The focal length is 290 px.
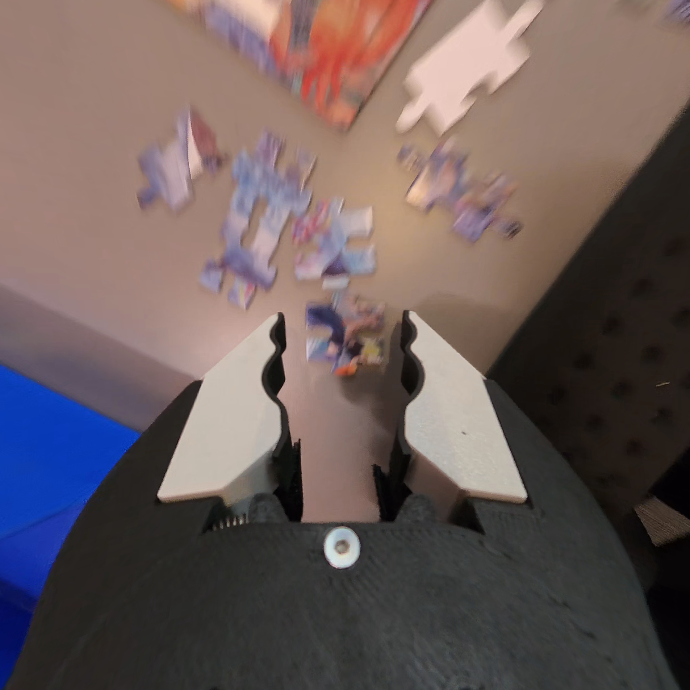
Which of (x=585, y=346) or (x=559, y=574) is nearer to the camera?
(x=559, y=574)

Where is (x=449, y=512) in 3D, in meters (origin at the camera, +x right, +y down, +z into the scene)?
(0.023, 0.037, 0.065)

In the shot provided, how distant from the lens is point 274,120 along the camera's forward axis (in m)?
0.163

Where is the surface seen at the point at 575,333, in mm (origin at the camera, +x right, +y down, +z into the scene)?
(115, -6, 146)

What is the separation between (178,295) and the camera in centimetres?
18.4

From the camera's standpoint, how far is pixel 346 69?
0.155m

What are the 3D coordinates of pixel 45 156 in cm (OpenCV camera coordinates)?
(-18.4, -11.6, 17.9)

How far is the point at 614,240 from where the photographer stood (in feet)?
0.472

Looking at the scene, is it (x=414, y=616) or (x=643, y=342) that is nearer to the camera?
(x=414, y=616)

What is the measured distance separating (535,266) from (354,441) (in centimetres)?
14.7

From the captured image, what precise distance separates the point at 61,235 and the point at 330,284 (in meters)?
0.176

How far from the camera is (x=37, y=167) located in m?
0.181

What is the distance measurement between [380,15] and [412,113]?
0.049 meters

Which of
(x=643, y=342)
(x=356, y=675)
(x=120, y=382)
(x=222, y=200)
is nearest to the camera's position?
(x=356, y=675)

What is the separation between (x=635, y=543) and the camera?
12.17 inches

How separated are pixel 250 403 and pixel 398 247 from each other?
0.125m

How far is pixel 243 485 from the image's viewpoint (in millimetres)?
64

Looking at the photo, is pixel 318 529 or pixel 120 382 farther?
pixel 120 382

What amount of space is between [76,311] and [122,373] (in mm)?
50

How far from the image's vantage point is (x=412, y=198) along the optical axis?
0.531 ft

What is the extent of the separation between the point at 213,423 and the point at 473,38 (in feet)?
0.699

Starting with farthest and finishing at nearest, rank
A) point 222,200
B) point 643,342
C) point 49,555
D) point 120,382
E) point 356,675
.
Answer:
1. point 49,555
2. point 120,382
3. point 222,200
4. point 643,342
5. point 356,675

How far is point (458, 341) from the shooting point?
171mm
